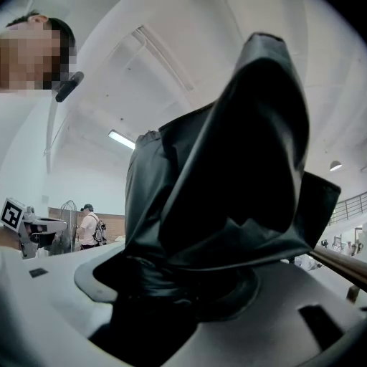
Determine whether the point at (105, 100) is positioned farther from the camera than the point at (86, 168). Yes or no?

No.

Between the point at (161, 122) and the point at (175, 94), how far is it? I need it in meters.

0.69

Relative to the camera, is the point at (122, 140) nearer than the point at (117, 228)? Yes or no?

Yes.

Does the point at (175, 94) fall at a range of less than 2.8 meters from the camera? Yes or no?

Yes.

Estimate how far from the lens the point at (76, 137) is. I need it in meters.

1.67

What is the depth value of the point at (161, 122)? I need it in meters.

2.18

